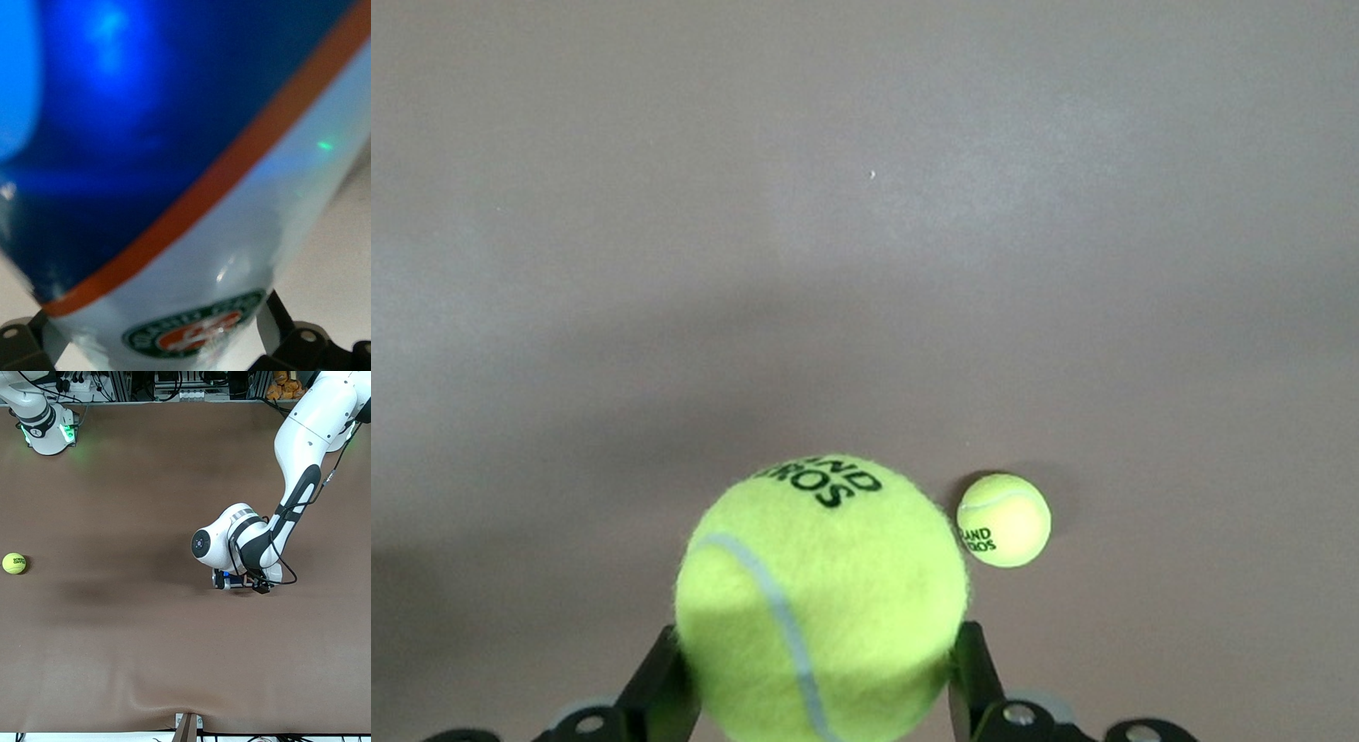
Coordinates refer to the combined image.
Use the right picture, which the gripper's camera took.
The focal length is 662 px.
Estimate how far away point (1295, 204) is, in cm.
46.3
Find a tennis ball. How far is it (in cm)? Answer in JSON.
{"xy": [824, 610], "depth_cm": 12.9}
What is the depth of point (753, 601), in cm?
13.0
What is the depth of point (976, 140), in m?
0.45
